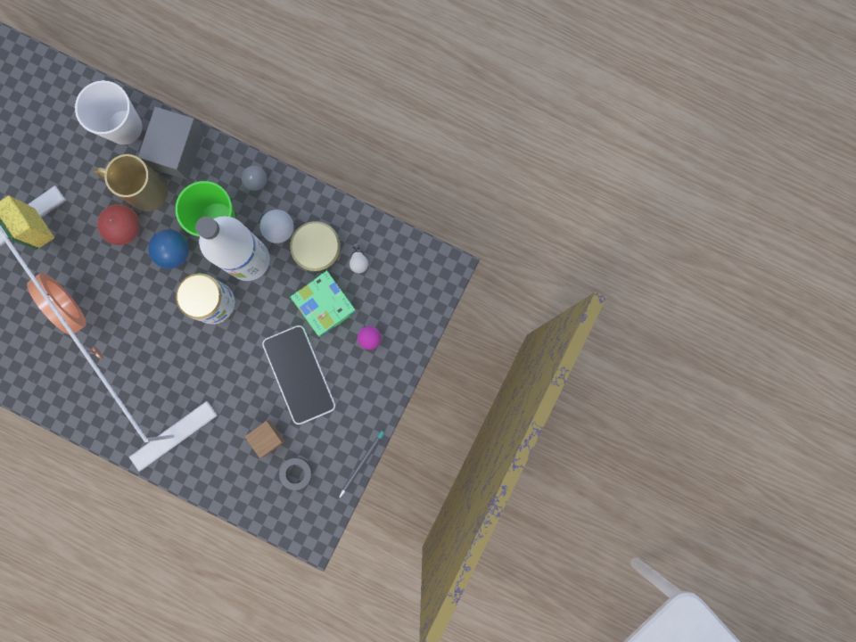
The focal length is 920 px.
Relative to the camera, the bulb at pixel <358, 260> sits at a depth of 1.6 m.
The estimated distance from the spot at pixel <648, 1> to the bulb at pixel <358, 260> is 1.4 m.
The ball at pixel <254, 177> is at a depth of 1.6 m.
The spot at pixel <648, 1> and the box at pixel <171, 143> differ in depth, and the closer of them is the box at pixel <171, 143>.
The photo places the can at pixel <316, 247> at a depth of 1.6 m.
In this image, the depth of the spot at pixel <302, 486> is roughly 1.5 m.
